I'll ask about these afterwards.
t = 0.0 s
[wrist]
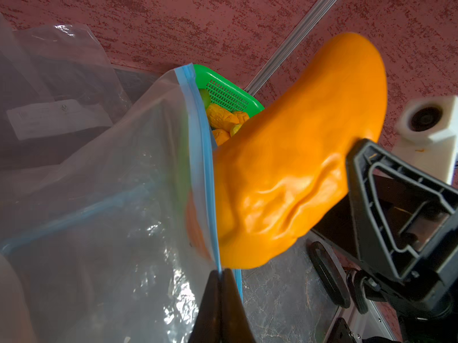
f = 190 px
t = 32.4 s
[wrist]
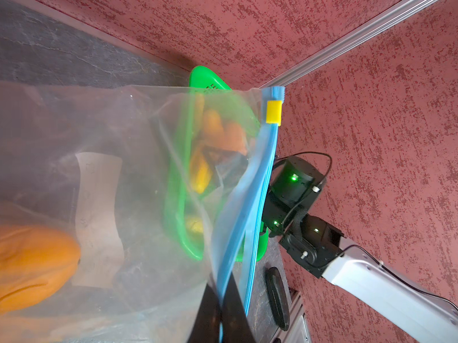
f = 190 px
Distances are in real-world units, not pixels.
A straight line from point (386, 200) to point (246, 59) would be 22 inches long.
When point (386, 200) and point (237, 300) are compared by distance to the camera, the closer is point (237, 300).
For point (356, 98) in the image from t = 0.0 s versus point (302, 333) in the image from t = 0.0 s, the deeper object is point (302, 333) in the image from t = 0.0 s.
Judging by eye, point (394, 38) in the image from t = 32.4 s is 22 inches from the camera.
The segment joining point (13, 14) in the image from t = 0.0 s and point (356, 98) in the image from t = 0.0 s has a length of 20 inches.
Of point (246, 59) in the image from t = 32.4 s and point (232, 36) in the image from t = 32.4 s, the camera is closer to point (232, 36) in the image from t = 32.4 s.
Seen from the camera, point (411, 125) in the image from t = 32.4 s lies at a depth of 21 inches.
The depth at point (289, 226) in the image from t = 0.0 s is 4 inches.
